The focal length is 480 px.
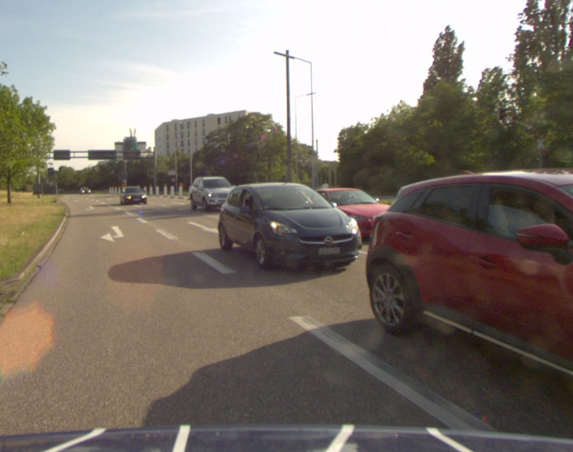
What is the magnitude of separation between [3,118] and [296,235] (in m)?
28.9

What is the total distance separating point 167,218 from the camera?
21671 mm

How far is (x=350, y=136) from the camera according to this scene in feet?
254

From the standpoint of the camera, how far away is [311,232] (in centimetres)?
799

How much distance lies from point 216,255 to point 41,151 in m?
39.7

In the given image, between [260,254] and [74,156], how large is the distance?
65583mm

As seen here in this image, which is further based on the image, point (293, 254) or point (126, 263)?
point (126, 263)

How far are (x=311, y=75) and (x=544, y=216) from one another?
2689 centimetres

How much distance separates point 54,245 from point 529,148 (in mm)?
37396

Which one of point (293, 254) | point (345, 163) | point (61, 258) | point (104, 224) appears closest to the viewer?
point (293, 254)

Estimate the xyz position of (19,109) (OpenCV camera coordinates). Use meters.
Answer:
(-20.91, -9.08, 33.78)

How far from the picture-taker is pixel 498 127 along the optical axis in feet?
142

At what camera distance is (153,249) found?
11.8 meters

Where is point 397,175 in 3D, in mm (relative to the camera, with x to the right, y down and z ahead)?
(10296, -5165, 50858)

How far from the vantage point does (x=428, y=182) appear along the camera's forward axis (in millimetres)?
48412

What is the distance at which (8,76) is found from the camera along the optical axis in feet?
56.3

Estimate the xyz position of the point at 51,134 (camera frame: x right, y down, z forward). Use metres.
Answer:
(-19.80, -7.60, 36.84)

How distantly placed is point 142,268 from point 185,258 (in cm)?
134

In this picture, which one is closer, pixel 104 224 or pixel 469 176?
pixel 104 224

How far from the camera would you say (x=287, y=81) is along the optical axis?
34.3 meters

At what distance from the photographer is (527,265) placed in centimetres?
328

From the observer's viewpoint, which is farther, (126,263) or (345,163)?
(345,163)

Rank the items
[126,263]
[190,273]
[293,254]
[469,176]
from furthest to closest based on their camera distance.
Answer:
[469,176], [126,263], [190,273], [293,254]
